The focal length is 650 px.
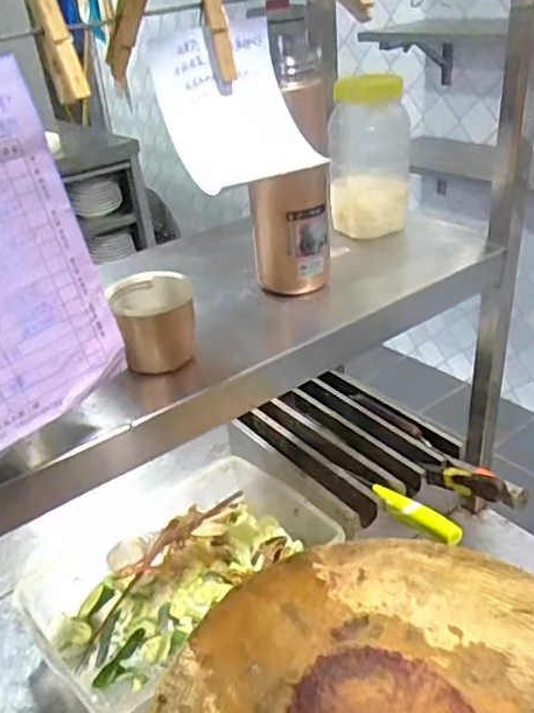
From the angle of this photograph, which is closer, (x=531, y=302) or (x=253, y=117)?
(x=253, y=117)

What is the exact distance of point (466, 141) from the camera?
1968 mm

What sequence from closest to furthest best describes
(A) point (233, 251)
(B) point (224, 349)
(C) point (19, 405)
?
(C) point (19, 405) → (B) point (224, 349) → (A) point (233, 251)

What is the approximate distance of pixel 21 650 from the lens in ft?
2.36

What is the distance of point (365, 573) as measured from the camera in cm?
60.3

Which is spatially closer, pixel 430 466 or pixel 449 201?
pixel 430 466

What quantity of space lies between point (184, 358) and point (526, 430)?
183.9cm

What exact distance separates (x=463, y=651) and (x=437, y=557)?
95 mm

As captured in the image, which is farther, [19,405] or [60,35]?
[19,405]

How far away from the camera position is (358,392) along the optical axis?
0.91 m

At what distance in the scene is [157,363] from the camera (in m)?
0.50

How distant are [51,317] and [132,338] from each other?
0.370ft

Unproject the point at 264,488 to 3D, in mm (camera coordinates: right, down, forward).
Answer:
(-4, 167, 822)

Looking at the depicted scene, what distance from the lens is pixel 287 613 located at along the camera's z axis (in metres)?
0.57

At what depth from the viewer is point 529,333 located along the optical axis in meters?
2.04

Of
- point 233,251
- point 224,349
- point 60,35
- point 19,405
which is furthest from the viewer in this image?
point 233,251

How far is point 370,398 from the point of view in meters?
0.90

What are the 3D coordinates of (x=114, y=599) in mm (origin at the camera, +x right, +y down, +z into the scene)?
(-174, 278, 738)

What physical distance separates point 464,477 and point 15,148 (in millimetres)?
587

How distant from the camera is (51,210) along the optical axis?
35.7cm

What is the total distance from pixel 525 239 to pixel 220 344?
1580mm

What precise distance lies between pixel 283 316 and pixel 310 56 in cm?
21.5

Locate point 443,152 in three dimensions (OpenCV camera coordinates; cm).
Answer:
(54.1, -62.3, 201.9)
